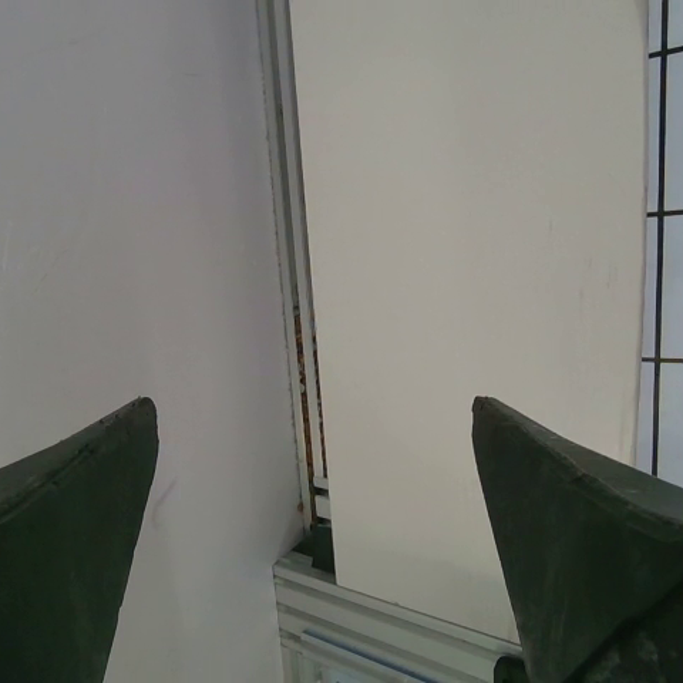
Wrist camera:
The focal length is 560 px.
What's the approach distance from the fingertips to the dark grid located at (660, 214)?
16.6 cm.

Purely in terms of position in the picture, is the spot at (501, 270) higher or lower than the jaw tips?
Higher.

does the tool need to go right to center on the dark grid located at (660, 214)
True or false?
True.

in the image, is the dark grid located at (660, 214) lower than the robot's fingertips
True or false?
False.

